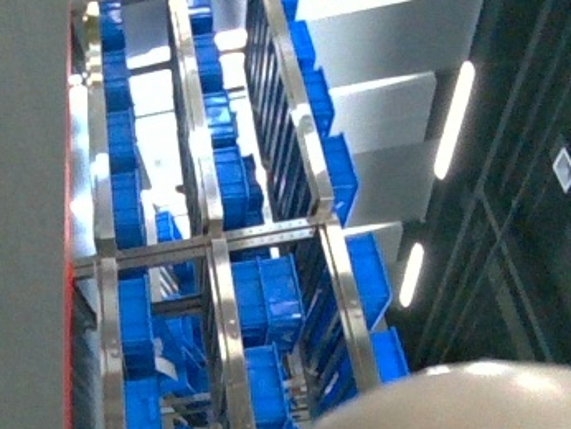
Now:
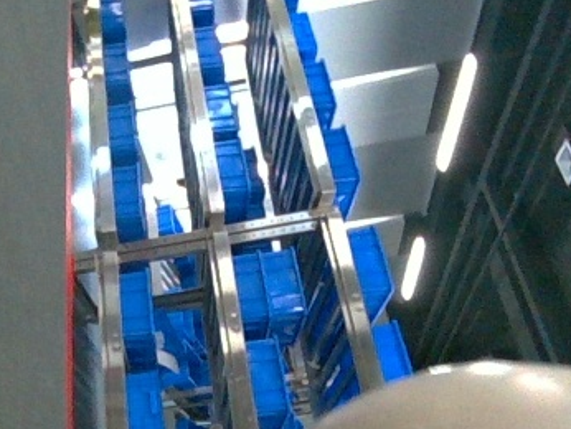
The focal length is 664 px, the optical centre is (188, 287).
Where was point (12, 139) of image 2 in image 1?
[11, 147]
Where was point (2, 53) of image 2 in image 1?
[1, 62]
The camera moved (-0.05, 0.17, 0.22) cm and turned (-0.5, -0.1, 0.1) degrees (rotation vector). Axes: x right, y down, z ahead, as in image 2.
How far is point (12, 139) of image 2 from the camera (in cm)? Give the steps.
Match in image 1: (11, 147)
Lens distortion: small
With the camera's turn undone = (11, 147) rotated by (0.5, 0.1, -0.1) degrees = (12, 141)
Shift in y = 141 - 139 = 2 px, too small to triangulate
Depth ~ 61.1 cm
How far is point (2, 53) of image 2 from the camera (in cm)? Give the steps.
Match in image 1: (1, 62)
Lens distortion: small
With the camera's turn undone = (1, 62) rotated by (0.5, 0.1, -0.1) degrees = (1, 56)
Shift in y = 56 - 53 = 3 px, too small to triangulate
Depth ~ 62.8 cm
